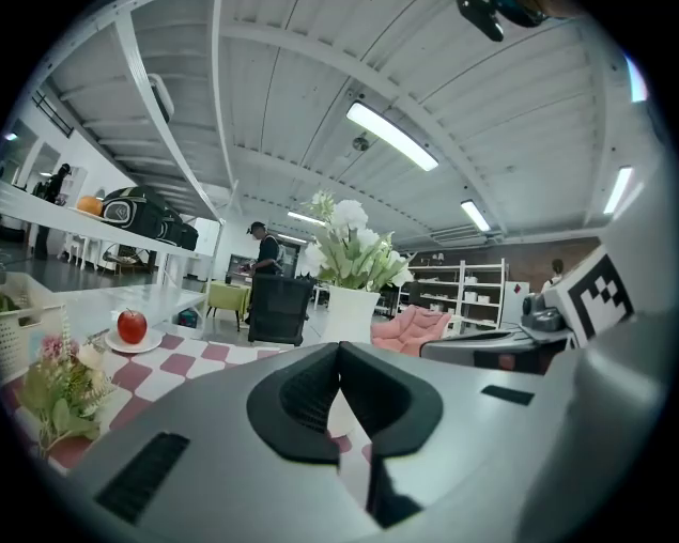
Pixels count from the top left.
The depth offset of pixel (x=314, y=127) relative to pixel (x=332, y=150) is -0.4m.
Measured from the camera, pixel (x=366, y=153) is 2.0m away.
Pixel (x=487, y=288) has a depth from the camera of 3.1m.
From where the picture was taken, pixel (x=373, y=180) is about 2.6m away.
